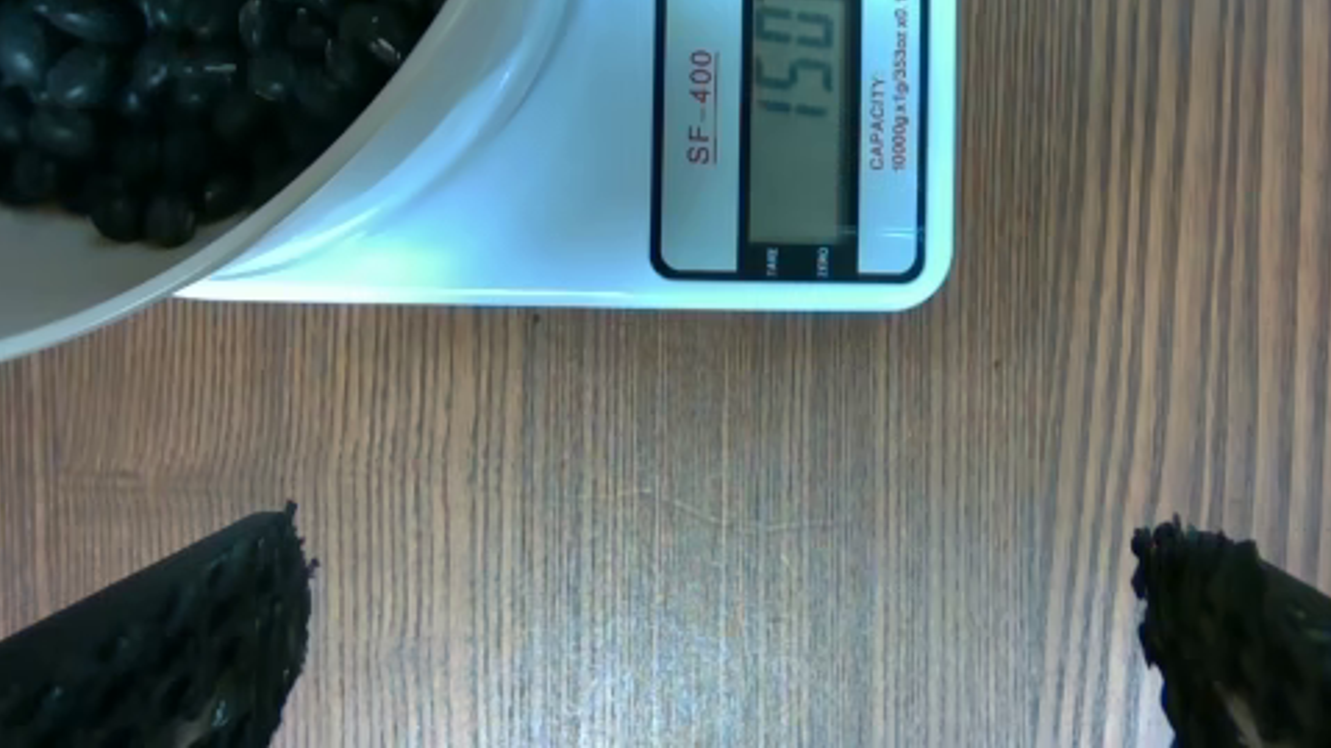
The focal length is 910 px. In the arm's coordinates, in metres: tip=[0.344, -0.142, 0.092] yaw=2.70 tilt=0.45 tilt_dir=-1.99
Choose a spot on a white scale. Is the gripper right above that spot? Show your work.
White scale: pixel (709, 173)
Spot straight below the gripper: (749, 399)
Offset right in the picture ≈ -0.007 m
Offset up in the picture ≈ 0.048 m
Picture right, in the arm's axes = (cos(yaw), sin(yaw)) = (cos(2.70), sin(2.70)) = (-0.904, 0.427)
Picture up, in the arm's axes = (-sin(yaw), cos(yaw)) = (-0.427, -0.904)
Move = offset right × picture right + offset up × picture up = -0.007 × (-0.904, 0.427) + 0.048 × (-0.427, -0.904) = (-0.014, -0.046) m
Goal = tip + move = (0.344, -0.142) + (-0.014, -0.046) = (0.330, -0.188) m
Length of the move = √((-0.014)² + (-0.046)²) = 0.048 m
Lined up (within 0.02 m)? 0.048 ≥ 0.02, so no
